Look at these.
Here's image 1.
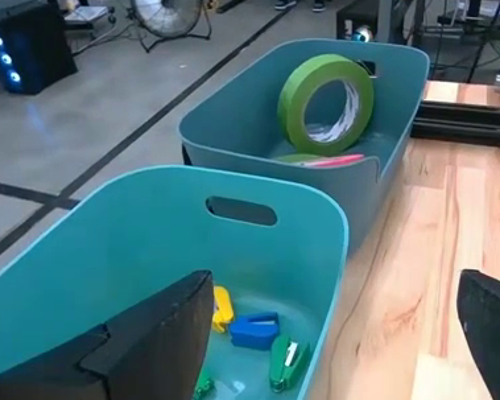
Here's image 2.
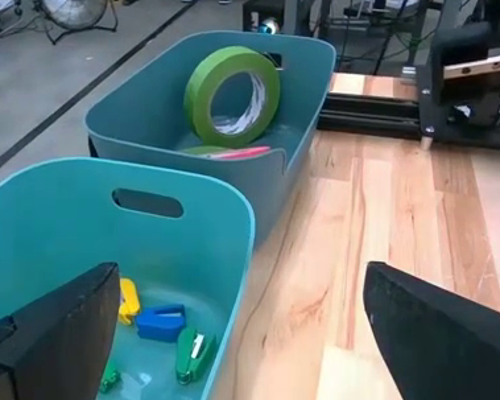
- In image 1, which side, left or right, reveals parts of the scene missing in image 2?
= left
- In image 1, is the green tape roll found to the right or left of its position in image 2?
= right
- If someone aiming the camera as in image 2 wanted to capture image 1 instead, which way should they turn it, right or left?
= left
